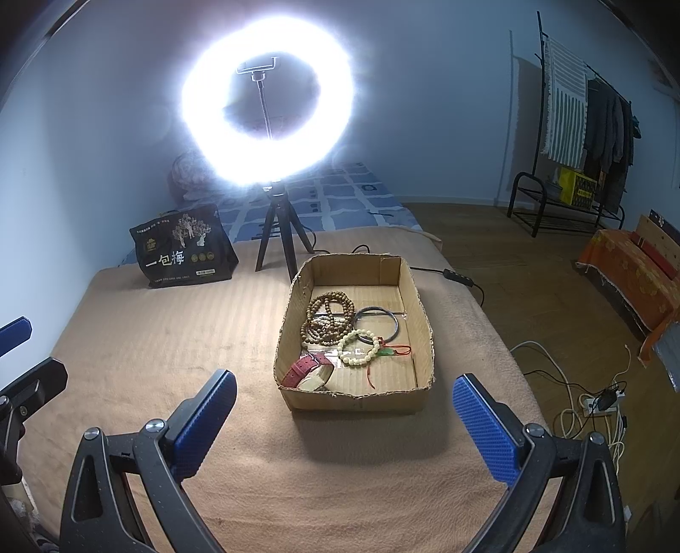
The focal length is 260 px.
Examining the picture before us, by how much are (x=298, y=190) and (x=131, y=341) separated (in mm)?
865

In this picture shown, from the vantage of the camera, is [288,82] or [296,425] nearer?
[296,425]

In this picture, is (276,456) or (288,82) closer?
(276,456)

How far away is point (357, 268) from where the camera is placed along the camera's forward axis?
459mm

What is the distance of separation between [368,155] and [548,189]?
1273 millimetres

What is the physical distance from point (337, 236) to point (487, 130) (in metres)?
1.694

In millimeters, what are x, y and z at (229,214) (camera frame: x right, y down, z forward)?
(-410, -297, 859)

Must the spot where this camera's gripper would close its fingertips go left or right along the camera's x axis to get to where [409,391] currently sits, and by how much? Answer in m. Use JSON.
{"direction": "right", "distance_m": 0.065}

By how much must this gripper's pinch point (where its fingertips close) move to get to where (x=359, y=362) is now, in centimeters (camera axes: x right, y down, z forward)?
(2.1, 5.0, 20.5)

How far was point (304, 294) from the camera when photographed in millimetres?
422

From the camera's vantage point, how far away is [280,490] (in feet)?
0.710

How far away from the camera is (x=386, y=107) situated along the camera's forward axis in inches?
52.31

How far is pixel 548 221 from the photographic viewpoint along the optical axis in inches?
60.64

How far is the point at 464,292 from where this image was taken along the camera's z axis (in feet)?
1.551

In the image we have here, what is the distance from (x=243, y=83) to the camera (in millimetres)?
1041

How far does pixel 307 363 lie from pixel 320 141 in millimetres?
327

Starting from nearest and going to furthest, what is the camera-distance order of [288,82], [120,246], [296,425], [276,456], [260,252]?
[276,456] → [296,425] → [260,252] → [120,246] → [288,82]

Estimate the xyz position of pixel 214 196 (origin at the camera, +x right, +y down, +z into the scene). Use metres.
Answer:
(-0.605, -0.470, 1.070)

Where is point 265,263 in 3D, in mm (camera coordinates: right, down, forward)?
(-170, -70, 558)

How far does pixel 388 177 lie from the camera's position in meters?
1.643

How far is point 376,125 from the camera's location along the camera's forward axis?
1.407 meters

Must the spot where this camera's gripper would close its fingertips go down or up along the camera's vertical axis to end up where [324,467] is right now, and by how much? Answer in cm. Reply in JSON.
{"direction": "down", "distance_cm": 14.9}

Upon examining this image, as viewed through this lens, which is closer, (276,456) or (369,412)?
(276,456)

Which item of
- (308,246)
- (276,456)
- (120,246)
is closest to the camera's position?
(276,456)

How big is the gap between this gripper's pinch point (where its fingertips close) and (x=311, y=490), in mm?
193

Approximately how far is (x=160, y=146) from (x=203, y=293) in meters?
0.943

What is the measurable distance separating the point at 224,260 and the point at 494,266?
1176 millimetres
